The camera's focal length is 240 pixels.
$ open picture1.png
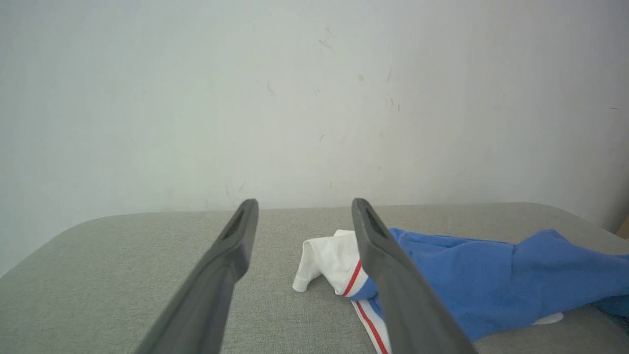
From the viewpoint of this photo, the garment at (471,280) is 24.4 centimeters away.
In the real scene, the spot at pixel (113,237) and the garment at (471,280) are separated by 51.0 centimeters, point to point.
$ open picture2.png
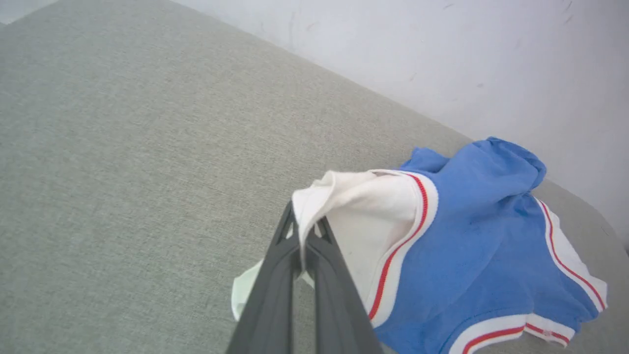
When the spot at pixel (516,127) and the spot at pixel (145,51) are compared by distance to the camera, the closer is the spot at pixel (145,51).
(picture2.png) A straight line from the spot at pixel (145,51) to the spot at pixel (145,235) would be 21.4 centimeters long.
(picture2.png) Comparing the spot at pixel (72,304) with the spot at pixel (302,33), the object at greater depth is the spot at pixel (302,33).
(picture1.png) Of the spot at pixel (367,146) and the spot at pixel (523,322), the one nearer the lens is the spot at pixel (523,322).
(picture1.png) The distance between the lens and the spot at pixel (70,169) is 55.0 centimeters.
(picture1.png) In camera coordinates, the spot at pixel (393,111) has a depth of 57.1 centimeters.
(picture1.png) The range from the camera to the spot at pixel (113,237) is 39.0 centimeters.
